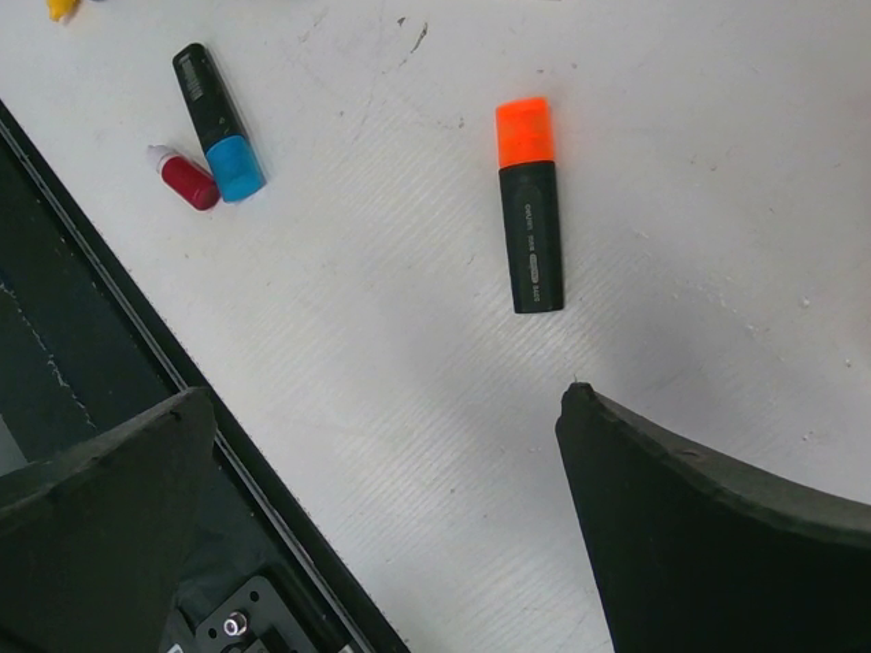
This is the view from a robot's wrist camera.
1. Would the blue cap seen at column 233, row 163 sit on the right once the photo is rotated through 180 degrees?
Yes
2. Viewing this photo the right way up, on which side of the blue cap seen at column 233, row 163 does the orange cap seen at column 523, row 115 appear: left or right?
Right
